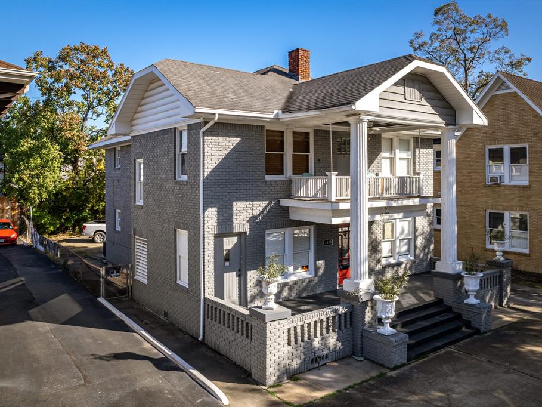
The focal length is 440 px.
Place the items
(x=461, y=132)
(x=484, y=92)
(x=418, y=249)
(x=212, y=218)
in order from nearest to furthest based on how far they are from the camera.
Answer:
(x=212, y=218)
(x=461, y=132)
(x=418, y=249)
(x=484, y=92)

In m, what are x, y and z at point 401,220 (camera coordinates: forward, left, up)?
(16.33, -4.86, -0.63)

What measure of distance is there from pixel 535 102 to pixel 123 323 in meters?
18.3

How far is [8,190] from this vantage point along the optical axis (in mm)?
31726

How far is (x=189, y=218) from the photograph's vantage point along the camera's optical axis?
39.7 ft

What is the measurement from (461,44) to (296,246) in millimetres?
27651

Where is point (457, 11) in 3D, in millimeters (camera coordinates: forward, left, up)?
(32329, -13759, 14174)

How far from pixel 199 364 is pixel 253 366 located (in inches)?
56.4

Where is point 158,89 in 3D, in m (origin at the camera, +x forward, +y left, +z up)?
(13.46, 3.41, 3.46)

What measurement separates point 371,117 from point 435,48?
27.4 m

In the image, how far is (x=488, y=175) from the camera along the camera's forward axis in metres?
20.4

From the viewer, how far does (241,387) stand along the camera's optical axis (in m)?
9.02

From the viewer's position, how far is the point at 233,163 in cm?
1200

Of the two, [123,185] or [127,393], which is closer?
[127,393]

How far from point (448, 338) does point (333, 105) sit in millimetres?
6675

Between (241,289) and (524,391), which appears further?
(241,289)

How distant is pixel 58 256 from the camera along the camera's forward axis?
23021 millimetres

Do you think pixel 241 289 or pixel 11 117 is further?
pixel 11 117

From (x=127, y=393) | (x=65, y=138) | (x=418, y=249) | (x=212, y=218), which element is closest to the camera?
(x=127, y=393)

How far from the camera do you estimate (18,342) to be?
1133 cm

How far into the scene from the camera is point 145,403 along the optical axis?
27.1ft

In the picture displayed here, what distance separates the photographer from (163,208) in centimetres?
1374

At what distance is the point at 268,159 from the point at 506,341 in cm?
801
